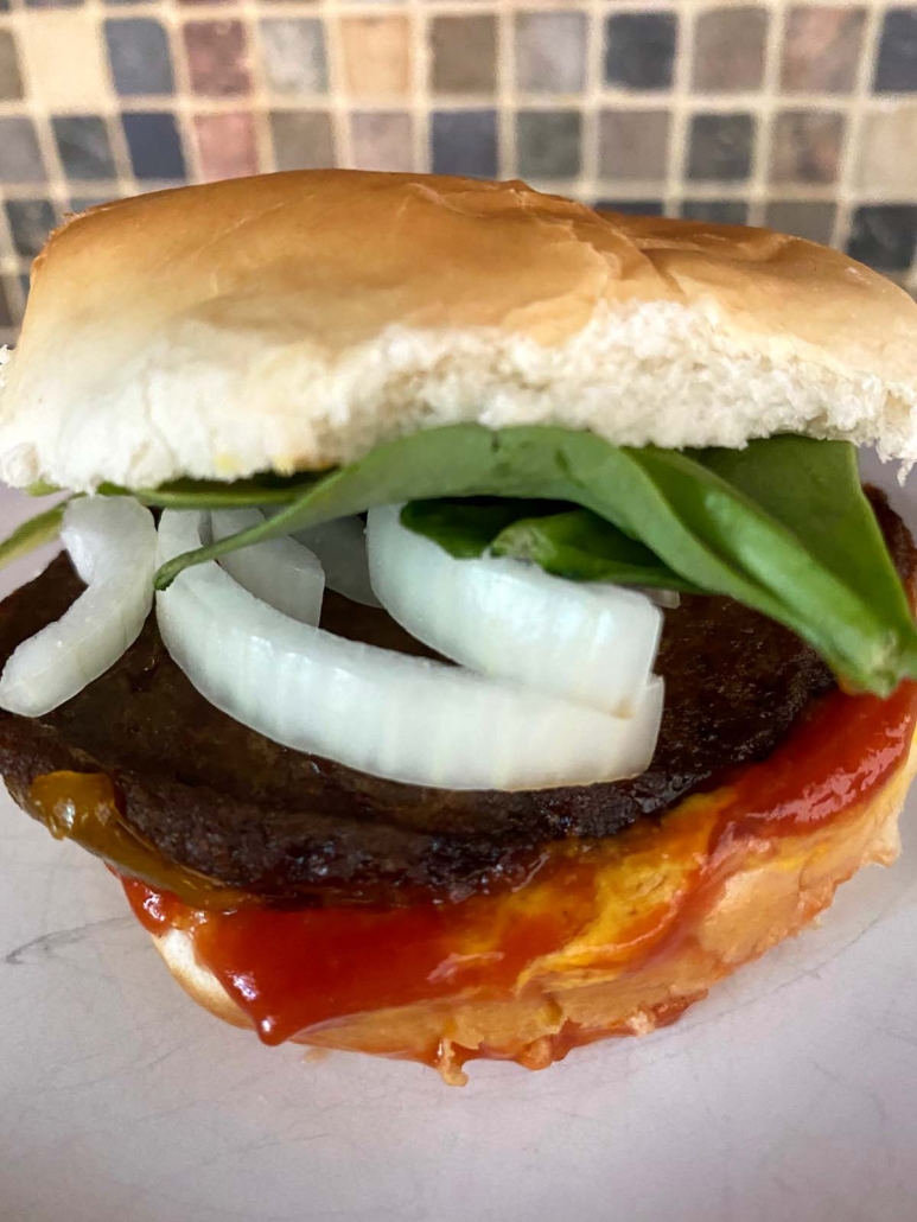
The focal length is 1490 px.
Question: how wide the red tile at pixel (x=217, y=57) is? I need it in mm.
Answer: 23

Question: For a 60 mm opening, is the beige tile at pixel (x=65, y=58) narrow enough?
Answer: Yes.

